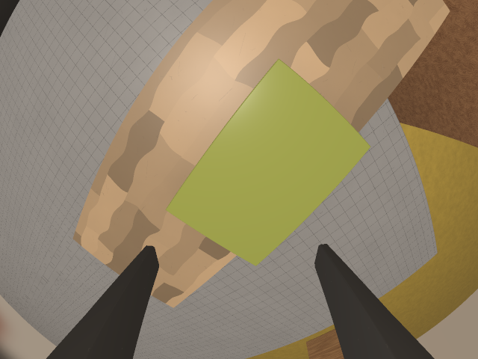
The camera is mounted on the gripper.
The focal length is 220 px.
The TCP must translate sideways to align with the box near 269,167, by 3.4 cm to the right.
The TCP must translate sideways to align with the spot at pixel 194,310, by 7.9 cm to the left.
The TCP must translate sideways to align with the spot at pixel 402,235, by 27.2 cm to the right.
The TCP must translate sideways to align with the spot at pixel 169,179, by 8.1 cm to the left.
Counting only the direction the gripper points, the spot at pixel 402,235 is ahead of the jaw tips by 13.4 cm.
